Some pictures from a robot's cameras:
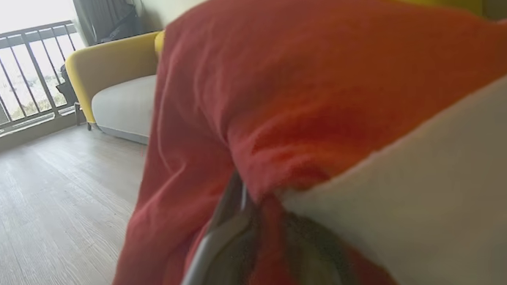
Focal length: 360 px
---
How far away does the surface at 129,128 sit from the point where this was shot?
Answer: Approximately 2.21 m
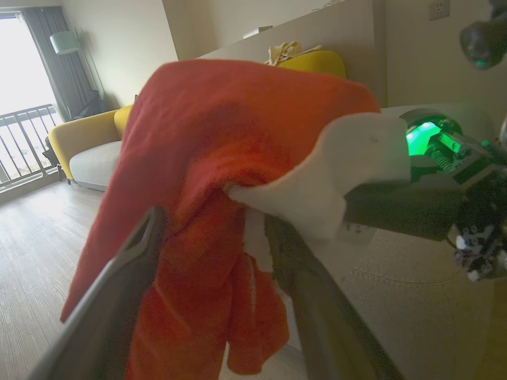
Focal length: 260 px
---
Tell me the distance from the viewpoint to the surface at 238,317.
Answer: Approximately 0.12 m
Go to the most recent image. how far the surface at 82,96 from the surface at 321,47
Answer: Approximately 3.06 m
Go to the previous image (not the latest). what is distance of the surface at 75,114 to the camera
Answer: Approximately 3.31 m
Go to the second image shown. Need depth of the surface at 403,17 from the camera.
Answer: Approximately 1.29 m
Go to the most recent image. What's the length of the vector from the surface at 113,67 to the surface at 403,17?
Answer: Approximately 2.73 m
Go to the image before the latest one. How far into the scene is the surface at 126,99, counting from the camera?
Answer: Approximately 2.13 m
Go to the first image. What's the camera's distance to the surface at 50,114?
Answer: Approximately 3.29 m
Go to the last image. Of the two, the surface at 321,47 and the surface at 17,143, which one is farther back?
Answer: The surface at 17,143
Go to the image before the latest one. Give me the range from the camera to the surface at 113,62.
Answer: Approximately 2.69 m
